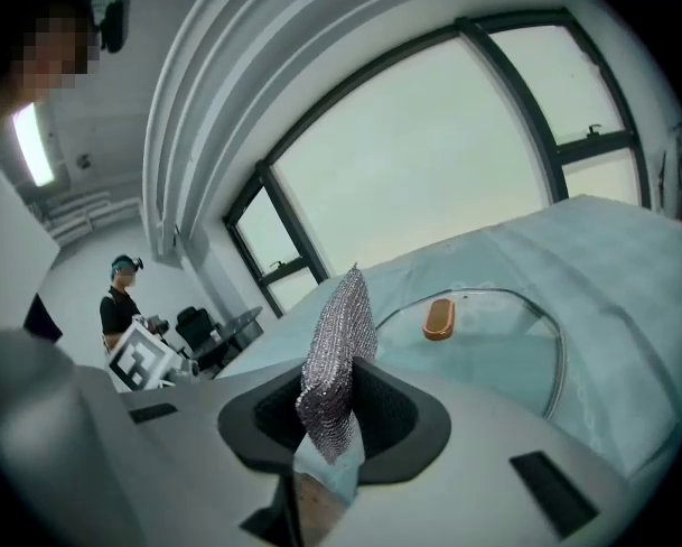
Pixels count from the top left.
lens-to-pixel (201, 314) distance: 2.04 m
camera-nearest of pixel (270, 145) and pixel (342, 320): Pixel (342, 320)
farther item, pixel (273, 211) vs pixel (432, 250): Pixel (273, 211)
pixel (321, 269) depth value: 1.41 m
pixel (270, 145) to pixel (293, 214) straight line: 0.58 m
